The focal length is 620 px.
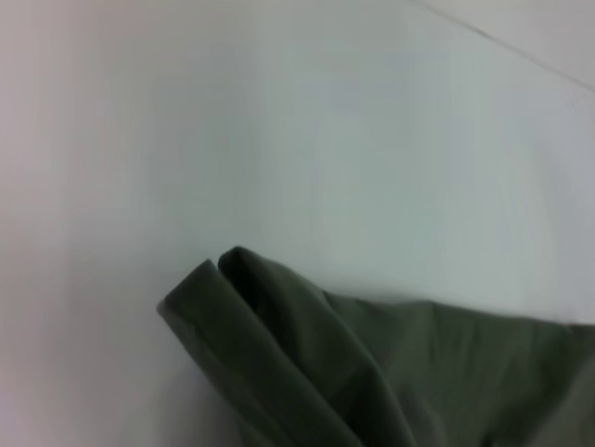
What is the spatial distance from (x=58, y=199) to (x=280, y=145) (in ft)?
0.478

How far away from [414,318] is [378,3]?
25.3cm

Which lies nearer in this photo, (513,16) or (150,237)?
(150,237)

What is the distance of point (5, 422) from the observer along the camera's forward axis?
0.246 metres

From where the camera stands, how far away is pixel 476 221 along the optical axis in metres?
0.506

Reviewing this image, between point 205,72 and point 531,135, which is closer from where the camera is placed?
point 205,72

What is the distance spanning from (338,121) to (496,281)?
188 mm

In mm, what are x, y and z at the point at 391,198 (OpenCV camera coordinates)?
(66, -17, 442)

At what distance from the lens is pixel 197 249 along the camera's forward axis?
32.7 cm

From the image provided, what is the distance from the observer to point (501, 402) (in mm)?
454

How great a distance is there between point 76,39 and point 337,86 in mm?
186

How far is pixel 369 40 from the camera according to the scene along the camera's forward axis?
48.1 cm

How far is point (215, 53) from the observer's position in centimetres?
37.3

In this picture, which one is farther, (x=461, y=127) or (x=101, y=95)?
(x=461, y=127)

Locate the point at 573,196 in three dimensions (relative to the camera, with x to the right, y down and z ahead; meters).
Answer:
(0.275, -0.026, 0.635)

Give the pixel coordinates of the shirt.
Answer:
[304,366]

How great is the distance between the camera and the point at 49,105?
0.975 feet

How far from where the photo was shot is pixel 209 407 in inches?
11.99
